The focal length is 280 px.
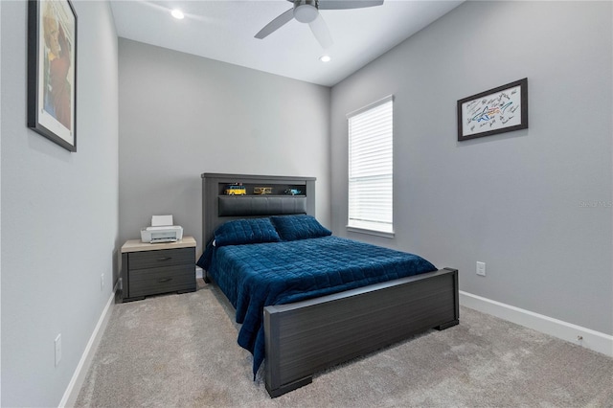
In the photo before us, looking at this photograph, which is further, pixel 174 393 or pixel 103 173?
pixel 103 173

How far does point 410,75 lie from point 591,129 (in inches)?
72.2

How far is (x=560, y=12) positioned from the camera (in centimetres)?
210

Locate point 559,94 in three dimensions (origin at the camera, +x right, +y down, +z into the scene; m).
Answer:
(1.90, -0.82, 2.11)

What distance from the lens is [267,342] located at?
1.53m

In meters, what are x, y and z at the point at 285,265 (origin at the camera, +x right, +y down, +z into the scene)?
(-0.16, 0.47, 2.12)

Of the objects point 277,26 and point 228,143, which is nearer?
point 277,26

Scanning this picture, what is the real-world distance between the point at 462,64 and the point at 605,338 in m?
2.49

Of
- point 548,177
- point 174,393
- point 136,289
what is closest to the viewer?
point 174,393

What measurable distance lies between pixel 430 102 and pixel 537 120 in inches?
41.9

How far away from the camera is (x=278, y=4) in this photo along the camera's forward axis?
2693 mm

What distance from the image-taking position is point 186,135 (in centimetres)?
363

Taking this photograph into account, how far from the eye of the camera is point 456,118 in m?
2.82

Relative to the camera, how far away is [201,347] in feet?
6.52

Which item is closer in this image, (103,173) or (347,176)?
(103,173)

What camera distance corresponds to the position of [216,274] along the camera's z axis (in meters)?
2.95

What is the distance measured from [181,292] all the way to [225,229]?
825 mm

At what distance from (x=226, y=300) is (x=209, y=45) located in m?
3.00

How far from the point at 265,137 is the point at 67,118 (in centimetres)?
284

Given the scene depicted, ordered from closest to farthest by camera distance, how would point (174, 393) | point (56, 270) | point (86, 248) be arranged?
point (56, 270) < point (174, 393) < point (86, 248)

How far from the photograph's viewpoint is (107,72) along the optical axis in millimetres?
2611

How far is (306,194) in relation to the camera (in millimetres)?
4316

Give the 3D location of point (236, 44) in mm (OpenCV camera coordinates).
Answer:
(-853, -1931, 3402)
